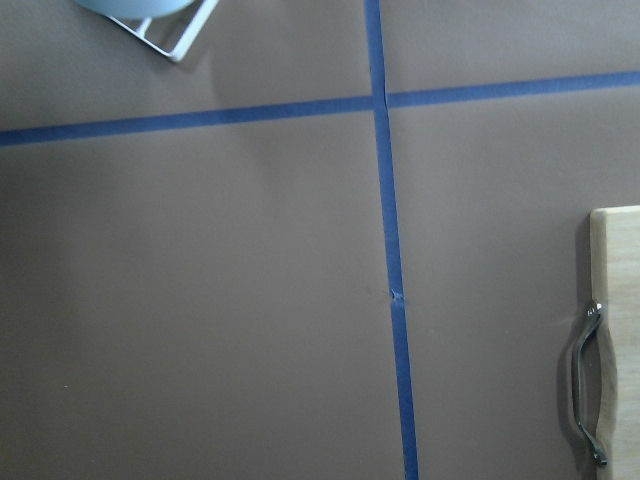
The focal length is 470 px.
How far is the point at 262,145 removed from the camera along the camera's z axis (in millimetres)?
312

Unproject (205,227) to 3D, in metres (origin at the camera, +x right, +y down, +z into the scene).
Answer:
(-0.078, -0.010, 0.315)

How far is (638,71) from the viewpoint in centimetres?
31.3

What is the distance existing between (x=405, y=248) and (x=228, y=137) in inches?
5.55

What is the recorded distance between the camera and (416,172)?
31.5cm

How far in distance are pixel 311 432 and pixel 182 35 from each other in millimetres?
281

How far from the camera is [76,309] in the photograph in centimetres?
31.7

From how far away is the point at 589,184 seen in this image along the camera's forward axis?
31.8cm

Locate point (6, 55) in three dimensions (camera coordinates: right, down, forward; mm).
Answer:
(-206, -123, 303)

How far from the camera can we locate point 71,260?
0.315 meters

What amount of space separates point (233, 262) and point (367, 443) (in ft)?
0.521

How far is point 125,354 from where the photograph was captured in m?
0.320

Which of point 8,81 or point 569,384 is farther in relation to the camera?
point 569,384

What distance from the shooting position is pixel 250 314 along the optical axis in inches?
12.60

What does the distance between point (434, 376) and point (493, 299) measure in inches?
2.66

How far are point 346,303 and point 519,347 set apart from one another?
4.94 inches

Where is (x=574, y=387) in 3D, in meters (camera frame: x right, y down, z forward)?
(0.179, 0.102, 0.327)

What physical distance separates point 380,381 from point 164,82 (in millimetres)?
250

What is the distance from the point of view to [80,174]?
12.22 inches
